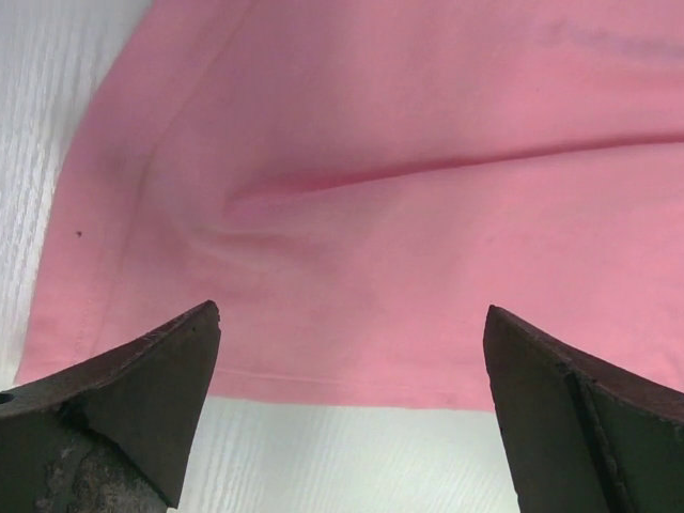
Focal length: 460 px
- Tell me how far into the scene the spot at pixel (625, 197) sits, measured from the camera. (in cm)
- around 24.1 centimetres
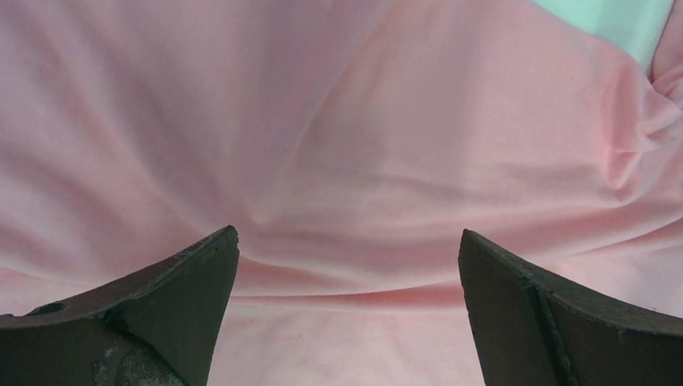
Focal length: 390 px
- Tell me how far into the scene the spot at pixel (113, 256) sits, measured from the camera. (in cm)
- around 16.4 centimetres
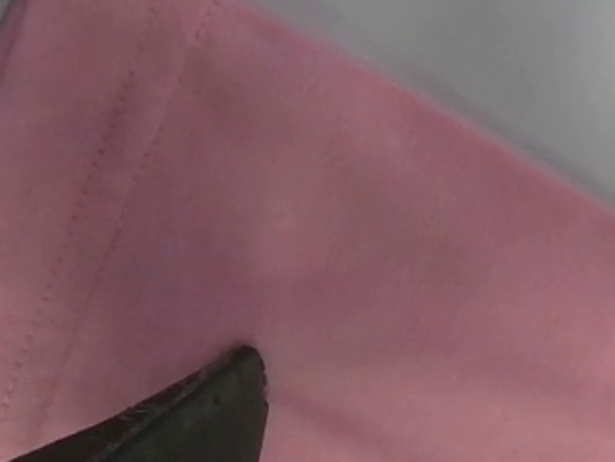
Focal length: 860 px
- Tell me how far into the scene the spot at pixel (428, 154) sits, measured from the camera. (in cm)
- around 15.3 centimetres
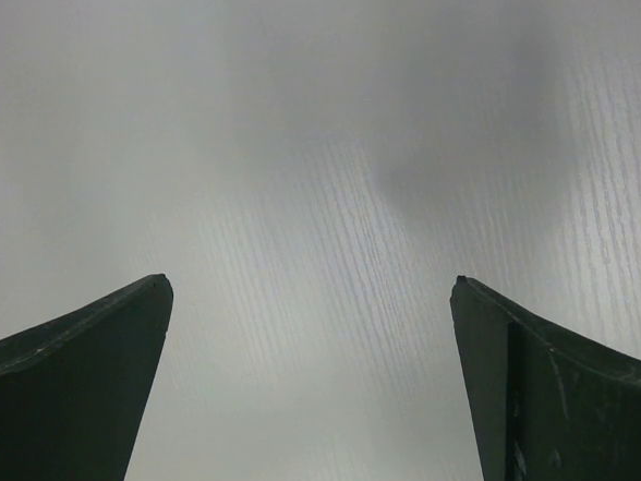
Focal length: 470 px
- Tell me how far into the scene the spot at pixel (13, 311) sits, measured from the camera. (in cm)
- around 36.8 centimetres
